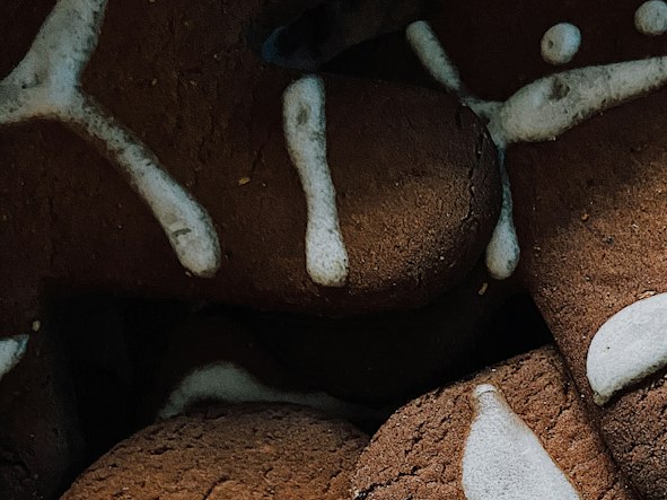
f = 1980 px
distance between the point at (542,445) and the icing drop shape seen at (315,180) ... 3.7 cm
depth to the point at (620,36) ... 21.2 cm
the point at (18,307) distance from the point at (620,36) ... 7.2 cm
